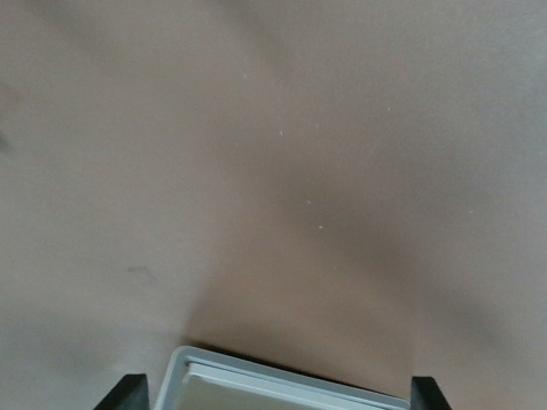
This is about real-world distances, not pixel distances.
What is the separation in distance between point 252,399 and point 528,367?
29.3 centimetres

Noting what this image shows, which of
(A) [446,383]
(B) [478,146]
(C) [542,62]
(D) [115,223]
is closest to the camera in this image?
(C) [542,62]

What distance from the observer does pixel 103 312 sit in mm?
453

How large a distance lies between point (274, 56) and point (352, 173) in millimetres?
94

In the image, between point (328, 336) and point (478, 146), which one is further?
point (328, 336)

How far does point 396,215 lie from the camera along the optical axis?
1.059 ft

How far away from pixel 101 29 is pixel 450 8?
7.54 inches

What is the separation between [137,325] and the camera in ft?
1.520

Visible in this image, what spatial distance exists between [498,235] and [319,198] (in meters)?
0.138

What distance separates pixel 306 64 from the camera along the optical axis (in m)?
0.260

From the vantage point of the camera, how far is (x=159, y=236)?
37.0 cm

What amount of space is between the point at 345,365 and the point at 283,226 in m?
0.212

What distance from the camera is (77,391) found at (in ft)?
1.901

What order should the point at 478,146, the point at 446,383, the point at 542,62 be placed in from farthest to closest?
the point at 446,383, the point at 478,146, the point at 542,62

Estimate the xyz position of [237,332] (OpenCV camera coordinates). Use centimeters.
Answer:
(-3.6, 13.0, 44.8)

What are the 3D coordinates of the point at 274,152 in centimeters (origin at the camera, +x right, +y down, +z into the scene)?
(0.1, -3.5, 30.2)

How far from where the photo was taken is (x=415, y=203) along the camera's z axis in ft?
1.025

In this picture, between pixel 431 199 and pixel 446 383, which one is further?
pixel 446 383

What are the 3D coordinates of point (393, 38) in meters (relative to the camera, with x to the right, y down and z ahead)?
(0.066, -0.091, 0.243)

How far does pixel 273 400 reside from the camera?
47.8 centimetres

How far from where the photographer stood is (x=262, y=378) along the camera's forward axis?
0.467 metres

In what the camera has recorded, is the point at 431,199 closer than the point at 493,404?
Yes

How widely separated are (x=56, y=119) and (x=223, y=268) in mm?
169
